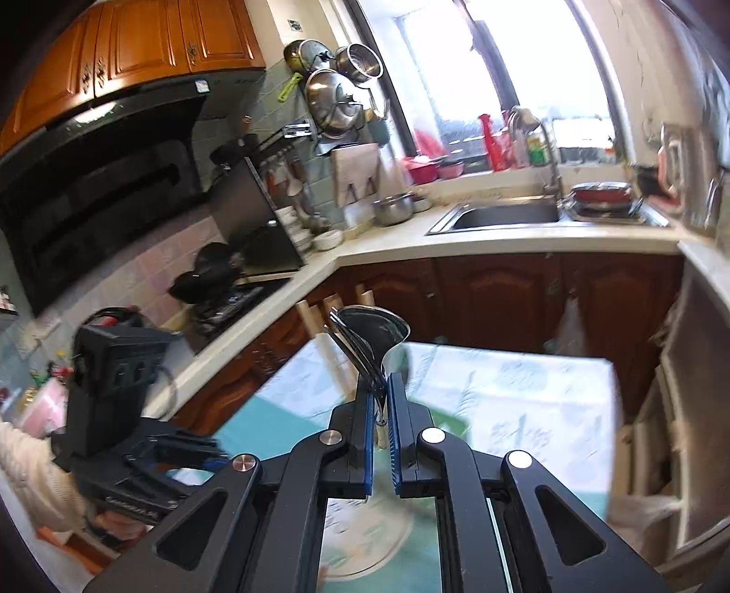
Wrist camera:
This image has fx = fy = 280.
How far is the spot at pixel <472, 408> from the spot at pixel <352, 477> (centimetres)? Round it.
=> About 35 centimetres
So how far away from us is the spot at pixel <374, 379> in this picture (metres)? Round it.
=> About 0.12 metres
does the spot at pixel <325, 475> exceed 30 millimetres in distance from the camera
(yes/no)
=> Yes
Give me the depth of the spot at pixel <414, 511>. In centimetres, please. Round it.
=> About 26 centimetres
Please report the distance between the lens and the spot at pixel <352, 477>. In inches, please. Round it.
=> About 3 inches
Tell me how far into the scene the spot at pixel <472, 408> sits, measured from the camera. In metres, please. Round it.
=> About 0.36 metres
